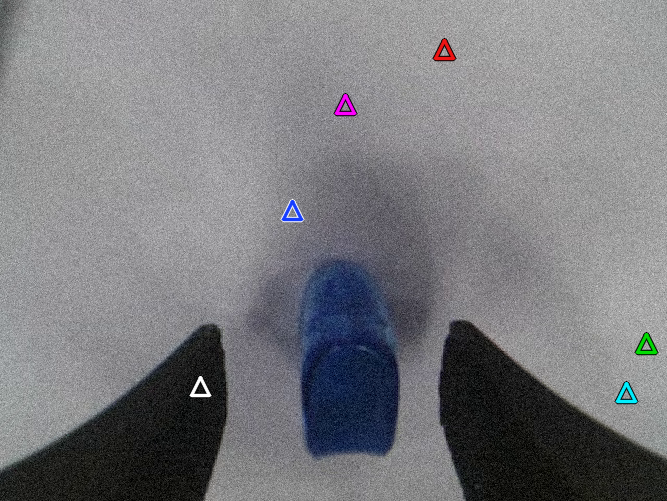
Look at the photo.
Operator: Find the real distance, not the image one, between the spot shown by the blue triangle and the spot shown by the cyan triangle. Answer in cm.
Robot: Around 10.5 cm.
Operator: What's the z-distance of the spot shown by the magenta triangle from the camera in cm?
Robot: Close to 11.5 cm.
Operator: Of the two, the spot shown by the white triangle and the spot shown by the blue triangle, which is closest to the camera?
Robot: Going with the spot shown by the white triangle.
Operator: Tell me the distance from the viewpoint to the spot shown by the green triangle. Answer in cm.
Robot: Depth: 13.7 cm.
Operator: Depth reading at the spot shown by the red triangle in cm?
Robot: The spot shown by the red triangle sits about 11.2 cm away.
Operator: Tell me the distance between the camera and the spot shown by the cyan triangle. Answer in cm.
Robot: It's roughly 14.2 cm from the lens.
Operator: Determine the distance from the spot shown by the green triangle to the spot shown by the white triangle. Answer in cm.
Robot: The distance is about 11.5 cm.
